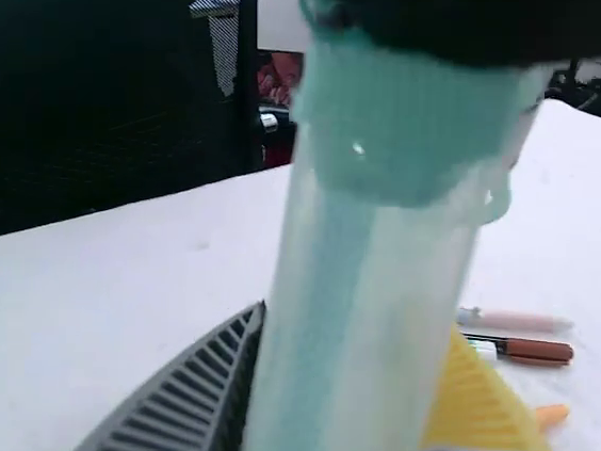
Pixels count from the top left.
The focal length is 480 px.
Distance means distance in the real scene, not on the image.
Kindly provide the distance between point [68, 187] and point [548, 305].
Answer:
59.6 centimetres.
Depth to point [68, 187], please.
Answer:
66.0 centimetres.
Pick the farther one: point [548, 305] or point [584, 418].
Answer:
Point [548, 305].
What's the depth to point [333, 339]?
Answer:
7.9 centimetres.
